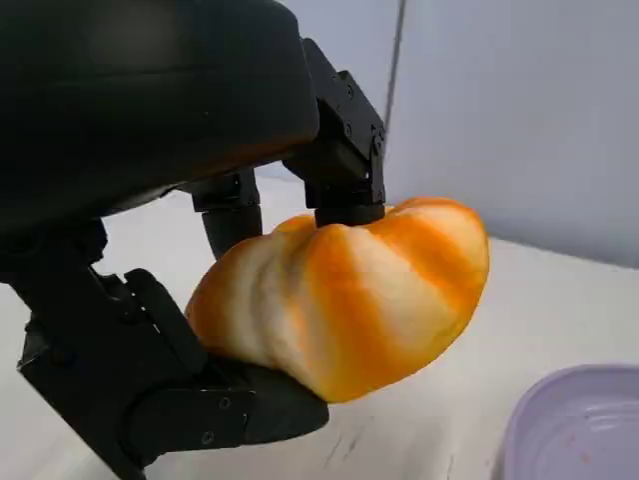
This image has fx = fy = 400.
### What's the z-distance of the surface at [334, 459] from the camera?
0.188 m

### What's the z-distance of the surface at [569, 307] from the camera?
0.331 m

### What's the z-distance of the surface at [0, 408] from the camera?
0.195 m

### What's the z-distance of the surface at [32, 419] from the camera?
0.191 m

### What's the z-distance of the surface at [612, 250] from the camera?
0.411 m

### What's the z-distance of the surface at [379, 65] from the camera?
0.428 m

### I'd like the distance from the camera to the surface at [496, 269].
0.380 m

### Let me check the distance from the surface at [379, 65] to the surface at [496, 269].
0.249 m

